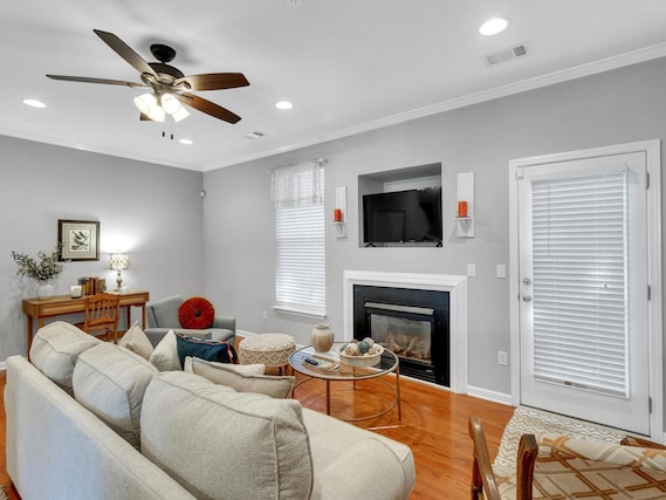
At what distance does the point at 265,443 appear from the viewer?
862mm

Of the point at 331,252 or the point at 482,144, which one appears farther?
the point at 331,252

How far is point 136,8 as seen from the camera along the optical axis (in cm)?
197

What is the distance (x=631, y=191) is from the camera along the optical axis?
252 centimetres

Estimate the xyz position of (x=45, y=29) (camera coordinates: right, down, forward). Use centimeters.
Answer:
(-179, -137, 214)

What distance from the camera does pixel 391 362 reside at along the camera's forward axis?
2.73 metres

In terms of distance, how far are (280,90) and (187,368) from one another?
2.42 m

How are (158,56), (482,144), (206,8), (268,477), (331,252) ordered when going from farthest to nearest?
(331,252) → (482,144) → (158,56) → (206,8) → (268,477)

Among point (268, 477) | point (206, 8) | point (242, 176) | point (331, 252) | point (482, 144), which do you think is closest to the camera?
point (268, 477)

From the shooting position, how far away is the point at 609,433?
2.52 meters

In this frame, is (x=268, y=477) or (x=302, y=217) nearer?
(x=268, y=477)

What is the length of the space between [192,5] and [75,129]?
9.39 ft

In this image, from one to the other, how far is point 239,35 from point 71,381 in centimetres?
218

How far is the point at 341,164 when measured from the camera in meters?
4.09

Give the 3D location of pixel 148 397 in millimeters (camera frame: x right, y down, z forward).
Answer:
(-632, 504, 1181)

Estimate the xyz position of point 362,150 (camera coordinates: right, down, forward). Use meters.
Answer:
(0.32, -1.11, 3.92)

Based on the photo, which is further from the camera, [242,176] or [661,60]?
[242,176]

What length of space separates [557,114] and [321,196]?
245cm

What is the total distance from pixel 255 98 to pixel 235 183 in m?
2.30

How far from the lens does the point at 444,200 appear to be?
3.39 meters

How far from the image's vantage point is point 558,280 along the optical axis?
9.18 ft

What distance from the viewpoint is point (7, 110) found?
335 cm

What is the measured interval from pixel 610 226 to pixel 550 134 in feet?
2.77
